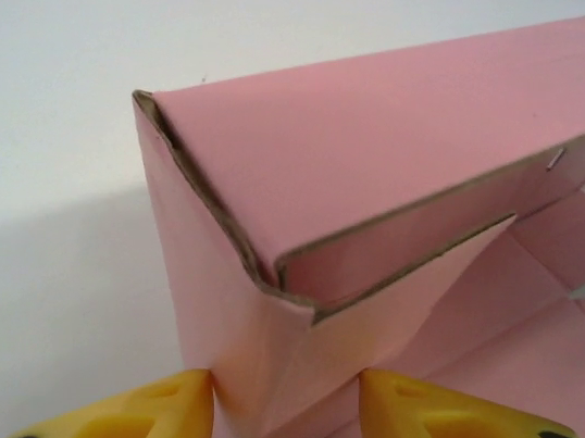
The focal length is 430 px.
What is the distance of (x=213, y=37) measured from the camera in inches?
10.98

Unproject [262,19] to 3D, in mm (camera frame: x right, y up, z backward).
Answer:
(-21, 141, -302)

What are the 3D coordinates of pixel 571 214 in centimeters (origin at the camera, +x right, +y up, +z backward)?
(13.5, 0.2, -20.7)

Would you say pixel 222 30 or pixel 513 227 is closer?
pixel 513 227

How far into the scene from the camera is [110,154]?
201 millimetres

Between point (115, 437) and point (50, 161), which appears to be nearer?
point (115, 437)

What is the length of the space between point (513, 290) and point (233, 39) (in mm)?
223

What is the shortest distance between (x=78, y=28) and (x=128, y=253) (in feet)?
0.60

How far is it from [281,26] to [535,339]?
0.25 metres

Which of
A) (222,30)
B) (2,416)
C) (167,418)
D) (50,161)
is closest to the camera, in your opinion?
(167,418)

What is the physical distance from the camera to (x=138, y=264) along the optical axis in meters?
0.16

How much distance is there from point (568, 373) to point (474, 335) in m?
0.04

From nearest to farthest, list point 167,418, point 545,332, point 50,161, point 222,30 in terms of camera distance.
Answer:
point 167,418
point 545,332
point 50,161
point 222,30

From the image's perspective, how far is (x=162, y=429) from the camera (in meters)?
0.07

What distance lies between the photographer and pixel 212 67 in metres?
0.26

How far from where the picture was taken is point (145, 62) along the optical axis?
0.831ft

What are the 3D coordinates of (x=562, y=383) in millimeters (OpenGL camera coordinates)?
(96, -59, -151)

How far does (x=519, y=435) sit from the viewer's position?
0.06 m

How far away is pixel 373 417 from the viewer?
0.08 meters

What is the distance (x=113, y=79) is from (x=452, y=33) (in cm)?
24.0

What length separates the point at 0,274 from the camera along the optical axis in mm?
155

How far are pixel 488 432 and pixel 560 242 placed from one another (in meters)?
0.16

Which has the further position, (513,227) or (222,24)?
(222,24)
